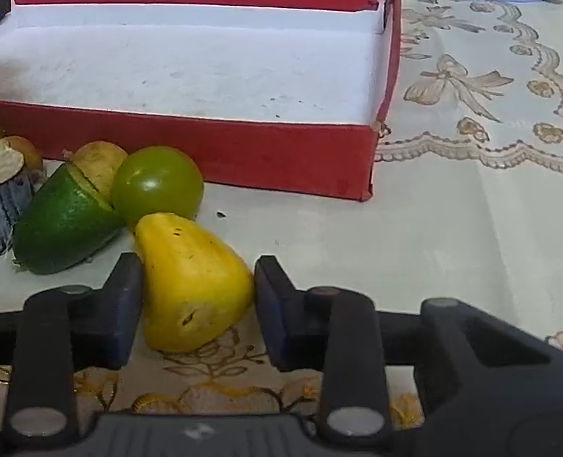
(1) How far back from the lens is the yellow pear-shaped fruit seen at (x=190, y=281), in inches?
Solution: Approximately 5.1 inches.
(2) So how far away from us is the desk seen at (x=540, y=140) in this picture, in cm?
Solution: Approximately 26.0 centimeters.
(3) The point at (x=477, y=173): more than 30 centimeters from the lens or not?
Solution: No.
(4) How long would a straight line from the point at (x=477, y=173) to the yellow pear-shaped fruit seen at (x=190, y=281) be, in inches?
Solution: Approximately 6.3 inches.
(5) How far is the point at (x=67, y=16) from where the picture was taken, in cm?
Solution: Approximately 39.5 centimeters.
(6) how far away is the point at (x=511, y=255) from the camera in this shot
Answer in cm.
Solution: Approximately 19.8 centimeters.
